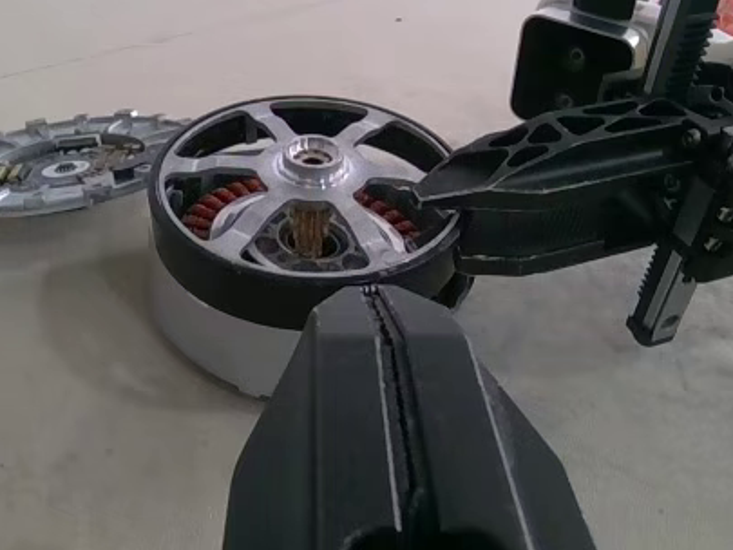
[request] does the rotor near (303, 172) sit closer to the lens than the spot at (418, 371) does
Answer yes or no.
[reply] no
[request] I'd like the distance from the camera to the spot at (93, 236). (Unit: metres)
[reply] ~0.207 metres
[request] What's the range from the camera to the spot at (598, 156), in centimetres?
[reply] ~16.8 centimetres
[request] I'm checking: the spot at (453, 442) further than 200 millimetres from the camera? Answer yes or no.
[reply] no
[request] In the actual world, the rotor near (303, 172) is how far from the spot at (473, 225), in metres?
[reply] ~0.043 metres
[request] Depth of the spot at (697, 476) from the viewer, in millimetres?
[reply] ~182 millimetres
